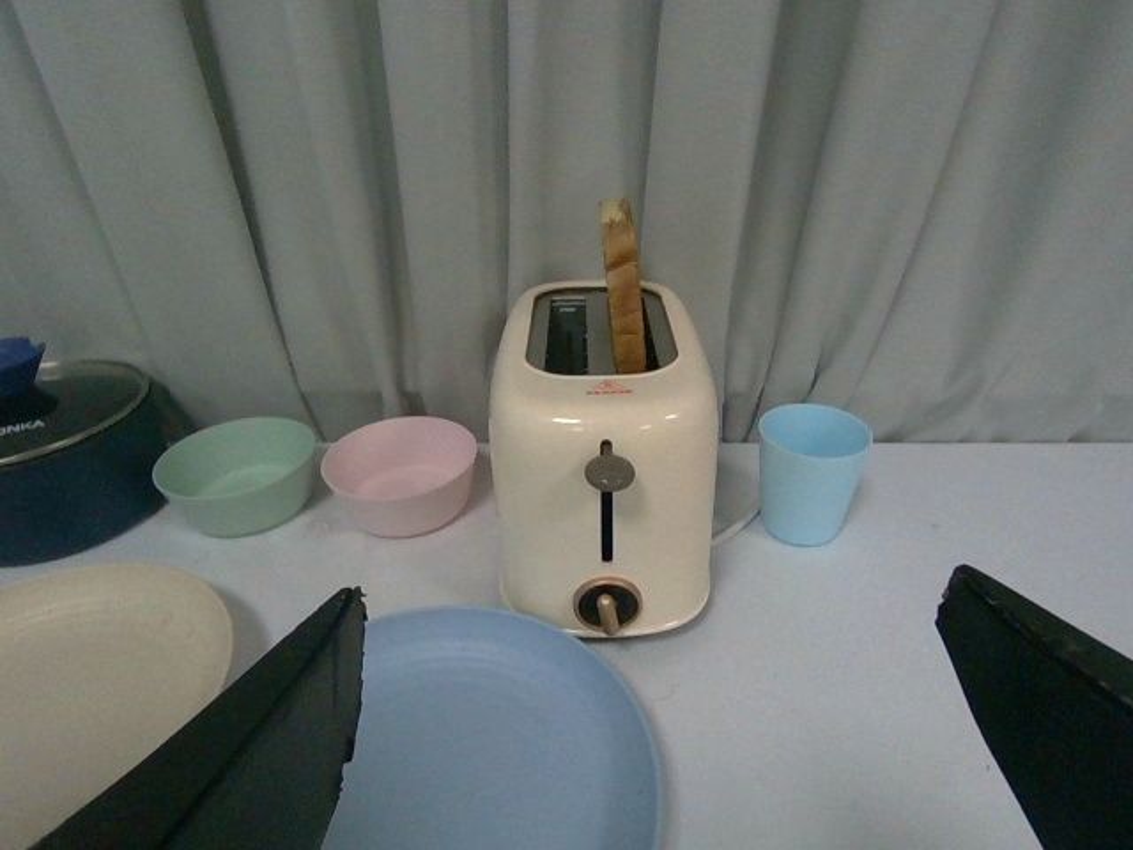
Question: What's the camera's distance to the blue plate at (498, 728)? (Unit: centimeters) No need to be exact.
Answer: 38 centimeters

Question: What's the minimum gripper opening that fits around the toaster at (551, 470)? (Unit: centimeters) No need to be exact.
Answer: 12 centimeters

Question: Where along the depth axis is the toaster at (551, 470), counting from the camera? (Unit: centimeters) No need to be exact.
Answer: 37 centimeters

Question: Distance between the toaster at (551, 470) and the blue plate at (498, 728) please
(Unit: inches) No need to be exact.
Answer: 6 inches

